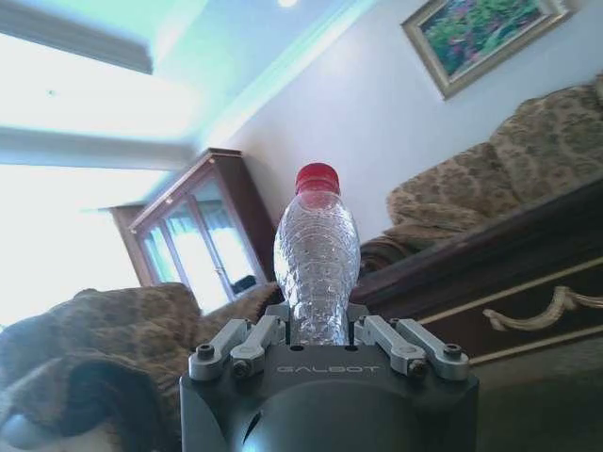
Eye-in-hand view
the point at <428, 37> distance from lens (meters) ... 2.596
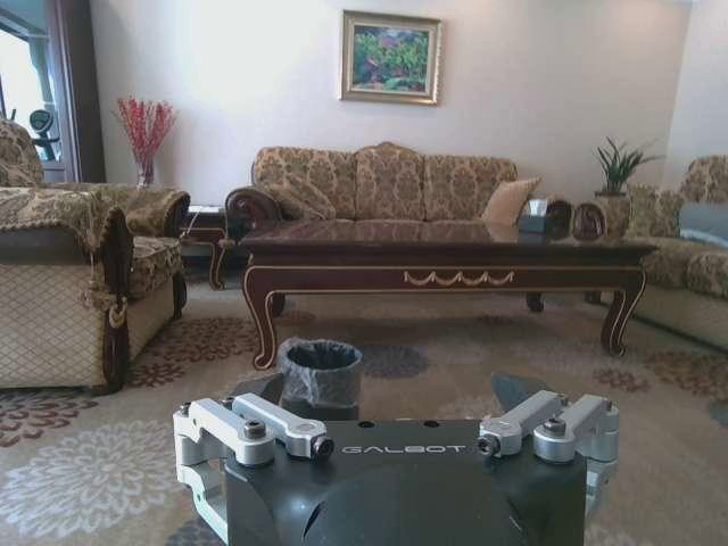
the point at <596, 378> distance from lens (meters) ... 1.768
